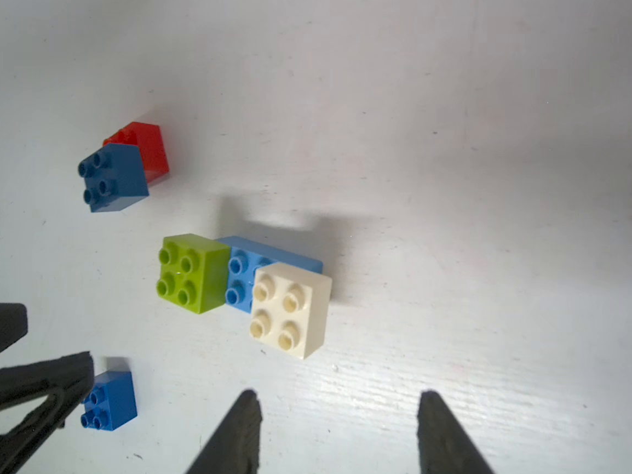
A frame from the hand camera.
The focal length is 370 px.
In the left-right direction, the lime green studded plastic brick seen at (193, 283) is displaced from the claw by 7.1 centimetres left.
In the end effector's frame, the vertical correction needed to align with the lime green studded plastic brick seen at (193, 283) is 3.1 centimetres down.
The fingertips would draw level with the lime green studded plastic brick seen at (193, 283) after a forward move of 9.0 centimetres.
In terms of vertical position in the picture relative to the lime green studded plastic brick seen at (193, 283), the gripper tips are further down.
